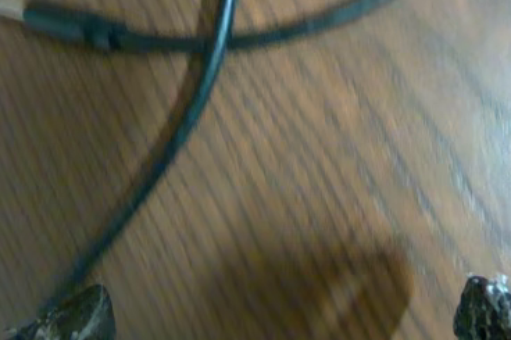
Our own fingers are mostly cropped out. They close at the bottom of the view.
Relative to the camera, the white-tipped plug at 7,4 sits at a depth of 13cm.
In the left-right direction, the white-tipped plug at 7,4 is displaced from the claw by 8cm left.
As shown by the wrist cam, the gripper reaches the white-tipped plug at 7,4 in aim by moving up.
